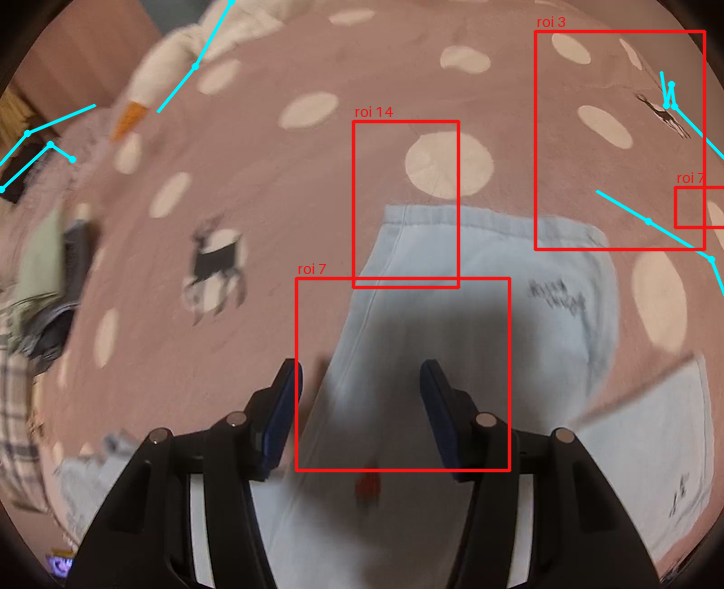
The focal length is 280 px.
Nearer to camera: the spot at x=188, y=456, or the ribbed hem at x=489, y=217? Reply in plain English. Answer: It's the spot at x=188, y=456.
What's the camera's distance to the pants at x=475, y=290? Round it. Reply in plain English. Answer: The depth is 5 inches.
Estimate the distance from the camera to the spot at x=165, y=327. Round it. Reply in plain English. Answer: 7 inches.
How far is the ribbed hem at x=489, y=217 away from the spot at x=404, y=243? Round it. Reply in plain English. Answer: Somewhere around 2 inches.
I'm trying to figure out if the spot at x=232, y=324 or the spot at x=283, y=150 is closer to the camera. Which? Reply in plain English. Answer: The spot at x=232, y=324.
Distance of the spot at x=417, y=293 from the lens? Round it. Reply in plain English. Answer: Somewhere near 5 inches.
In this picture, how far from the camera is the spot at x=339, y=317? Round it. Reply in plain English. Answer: 6 inches or so.
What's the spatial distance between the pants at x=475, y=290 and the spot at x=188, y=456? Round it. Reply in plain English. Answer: 5 inches
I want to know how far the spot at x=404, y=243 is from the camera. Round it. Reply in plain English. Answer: It's about 6 inches away.
